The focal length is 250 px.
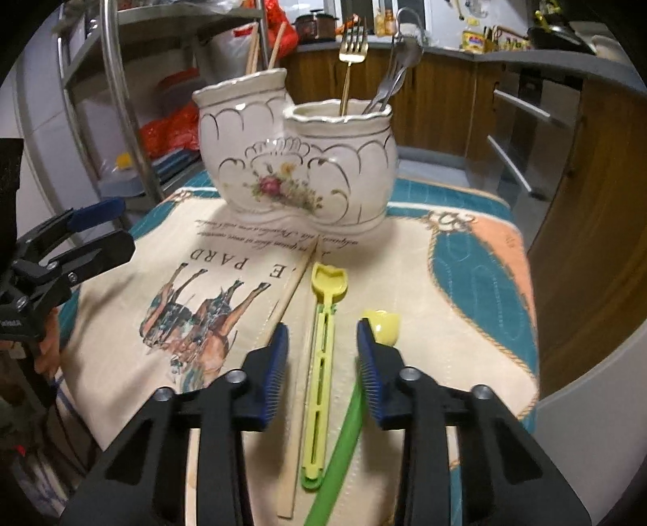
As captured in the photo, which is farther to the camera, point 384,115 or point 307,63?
point 307,63

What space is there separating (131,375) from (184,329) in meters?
0.056

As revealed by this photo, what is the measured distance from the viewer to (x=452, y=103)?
1083 millimetres

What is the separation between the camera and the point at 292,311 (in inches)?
6.25

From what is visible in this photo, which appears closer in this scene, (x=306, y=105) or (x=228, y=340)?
(x=228, y=340)

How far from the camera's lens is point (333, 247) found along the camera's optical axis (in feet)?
0.650

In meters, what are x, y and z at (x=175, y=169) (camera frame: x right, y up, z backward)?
(-0.346, 0.228, -0.473)

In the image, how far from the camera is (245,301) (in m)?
0.166

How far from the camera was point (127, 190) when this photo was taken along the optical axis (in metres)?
0.418

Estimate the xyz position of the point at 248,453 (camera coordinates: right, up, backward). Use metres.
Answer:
(-0.038, -0.095, -0.097)

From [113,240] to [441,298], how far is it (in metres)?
0.199

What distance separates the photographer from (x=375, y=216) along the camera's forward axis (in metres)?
0.197

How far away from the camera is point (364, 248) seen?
0.194 meters

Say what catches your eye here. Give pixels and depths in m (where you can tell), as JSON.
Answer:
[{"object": "yellow shovel-shaped utensil", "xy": [319, 364], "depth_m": 0.129}, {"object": "white ceramic double holder", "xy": [294, 162], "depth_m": 0.166}, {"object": "green handle", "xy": [346, 442], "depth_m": 0.097}, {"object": "gold fork", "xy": [352, 45]}]

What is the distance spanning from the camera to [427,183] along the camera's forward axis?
25.0 centimetres

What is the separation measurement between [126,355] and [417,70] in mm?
1627

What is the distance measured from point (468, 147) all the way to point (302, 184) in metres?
1.553
